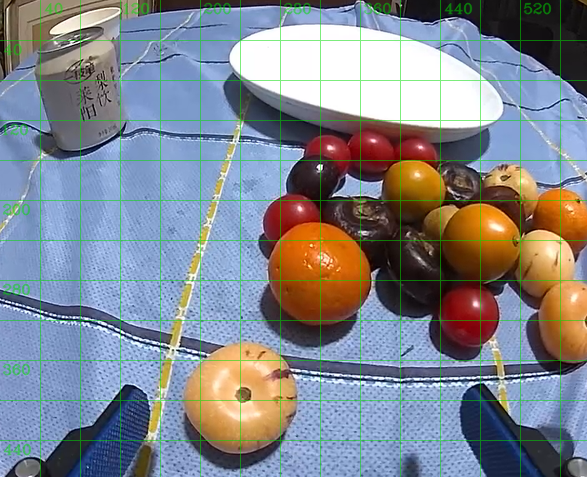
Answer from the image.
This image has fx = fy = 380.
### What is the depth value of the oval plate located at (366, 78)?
About 36.0 cm

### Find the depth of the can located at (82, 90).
About 22.8 cm

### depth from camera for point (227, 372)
About 12.2 cm

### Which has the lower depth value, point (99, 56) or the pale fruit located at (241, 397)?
The pale fruit located at (241, 397)

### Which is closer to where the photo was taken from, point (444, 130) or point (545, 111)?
Point (444, 130)

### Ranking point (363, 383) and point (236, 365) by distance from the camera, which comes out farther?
Point (363, 383)

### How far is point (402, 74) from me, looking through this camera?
About 38.3 cm

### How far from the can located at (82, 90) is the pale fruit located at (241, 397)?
About 23.8 cm

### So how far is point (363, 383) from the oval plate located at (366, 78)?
About 31.1 cm

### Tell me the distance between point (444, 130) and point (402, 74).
About 17.6 cm

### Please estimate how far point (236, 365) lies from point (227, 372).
About 0.4 cm

